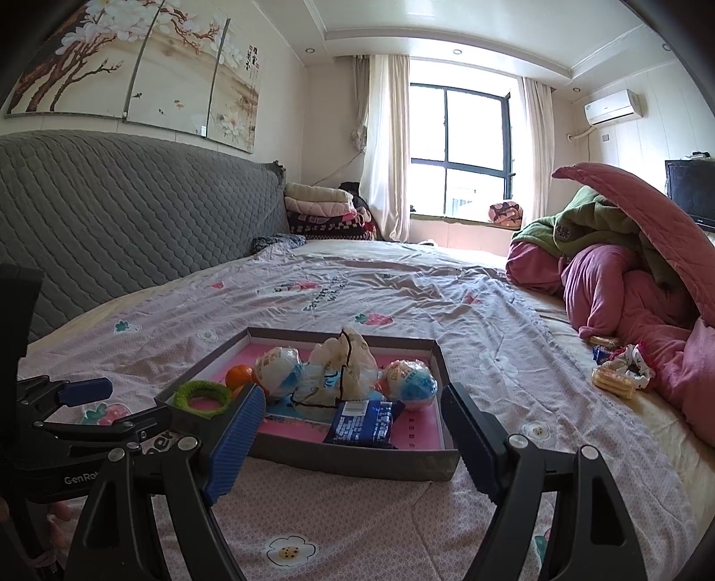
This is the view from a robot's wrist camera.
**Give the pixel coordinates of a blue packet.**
(364, 423)

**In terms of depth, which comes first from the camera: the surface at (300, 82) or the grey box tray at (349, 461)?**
The nearer one is the grey box tray at (349, 461).

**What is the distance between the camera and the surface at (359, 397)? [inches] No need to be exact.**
The depth is 10 inches.

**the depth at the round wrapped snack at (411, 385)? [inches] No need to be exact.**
Looks like 10 inches.

